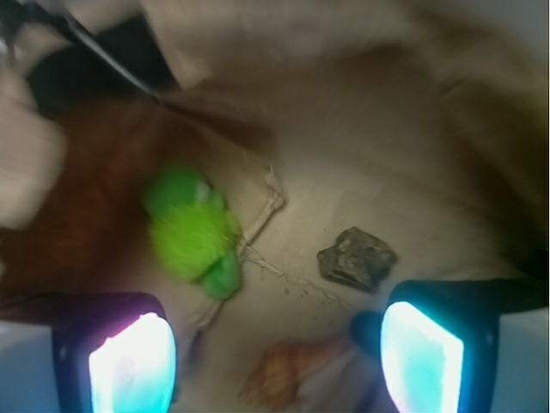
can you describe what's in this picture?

a blurry view of a fuzzy green toy, a dark lumpy rock and an orange-brown object on a brownish surface, with two glowing gripper fingers at the bottom.

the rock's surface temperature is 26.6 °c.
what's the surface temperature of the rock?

it's 26.6 °c.

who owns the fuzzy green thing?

can't tell from the photo

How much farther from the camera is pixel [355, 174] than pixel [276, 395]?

Pixel [355, 174] sits deeper in the scene than pixel [276, 395], by 2.2 centimeters.

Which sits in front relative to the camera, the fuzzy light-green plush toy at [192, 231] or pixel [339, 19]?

For the fuzzy light-green plush toy at [192, 231] versus pixel [339, 19], closer to the camera is pixel [339, 19].

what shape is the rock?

lumpy and irregular

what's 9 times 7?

63

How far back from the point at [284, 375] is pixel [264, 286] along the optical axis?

Along the optical axis, pixel [264, 286] is offset behind the point at [284, 375] by 2.7 centimeters.

